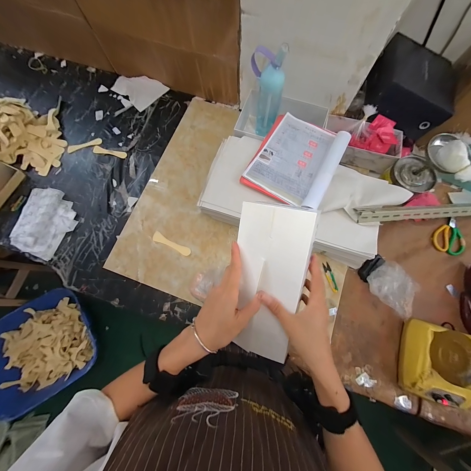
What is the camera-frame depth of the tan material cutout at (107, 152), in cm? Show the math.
Opposite edges: (93, 148), (126, 156)
Actual span across the view ≈ 14.6 cm
Span in pixels = √((126 - 93)² + (156 - 148)²) = 34 px
Focal length ≈ 210 px
Depth = focal length × actual span / span in pixels = 210 × 14.6 / 34 = 90.2 cm
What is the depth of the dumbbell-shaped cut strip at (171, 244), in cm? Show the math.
Opposite edges: (153, 234), (190, 254)
Actual span across the view ≈ 14.9 cm
Span in pixels = √((190 - 153)² + (254 - 234)²) = 42 px
Depth = focal length × actual span / span in pixels = 210 × 14.9 / 42 = 74.5 cm
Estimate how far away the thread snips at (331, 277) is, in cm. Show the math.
Opposite edges: (326, 261), (336, 292)
Actual span across the view ≈ 10.9 cm
Span in pixels = √((336 - 326)² + (292 - 261)²) = 33 px
Depth = focal length × actual span / span in pixels = 210 × 10.9 / 33 = 69.4 cm
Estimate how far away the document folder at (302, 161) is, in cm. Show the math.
Opposite edges: (311, 124), (275, 199)
Actual span across the view ≈ 27.0 cm
Span in pixels = √((311 - 275)² + (199 - 124)²) = 83 px
Depth = focal length × actual span / span in pixels = 210 × 27.0 / 83 = 68.3 cm
